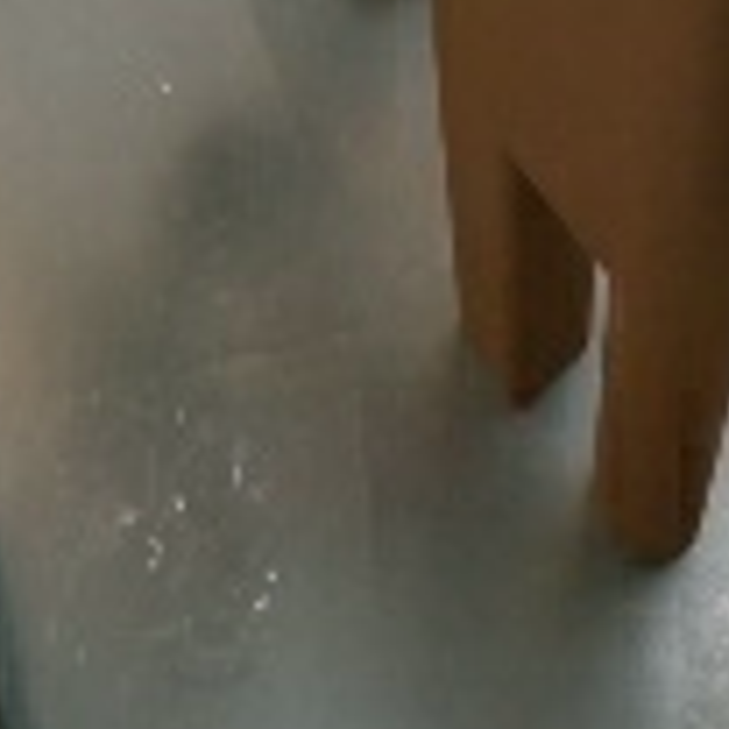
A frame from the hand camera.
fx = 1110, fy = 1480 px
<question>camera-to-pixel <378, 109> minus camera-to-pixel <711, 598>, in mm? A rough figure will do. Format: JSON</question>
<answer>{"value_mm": 53}</answer>
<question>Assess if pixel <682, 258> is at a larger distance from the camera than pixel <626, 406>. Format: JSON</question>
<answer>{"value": false}</answer>
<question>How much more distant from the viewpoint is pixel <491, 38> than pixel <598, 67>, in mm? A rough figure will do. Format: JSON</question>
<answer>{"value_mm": 23}</answer>
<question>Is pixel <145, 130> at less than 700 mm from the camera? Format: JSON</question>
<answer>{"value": true}</answer>
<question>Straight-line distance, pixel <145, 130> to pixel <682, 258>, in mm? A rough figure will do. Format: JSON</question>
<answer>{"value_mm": 171}</answer>
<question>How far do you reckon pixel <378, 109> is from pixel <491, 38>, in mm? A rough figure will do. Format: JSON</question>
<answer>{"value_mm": 116}</answer>
